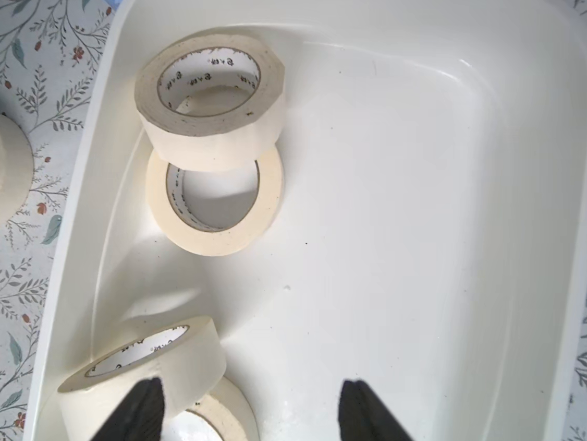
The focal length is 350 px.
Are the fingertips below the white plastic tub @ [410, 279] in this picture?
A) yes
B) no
A
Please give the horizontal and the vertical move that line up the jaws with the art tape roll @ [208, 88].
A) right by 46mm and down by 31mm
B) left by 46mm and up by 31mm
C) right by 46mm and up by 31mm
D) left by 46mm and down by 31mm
B
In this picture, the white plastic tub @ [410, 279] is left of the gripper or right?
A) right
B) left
A
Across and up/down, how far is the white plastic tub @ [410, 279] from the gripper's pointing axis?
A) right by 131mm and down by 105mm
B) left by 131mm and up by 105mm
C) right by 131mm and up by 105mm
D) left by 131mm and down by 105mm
A
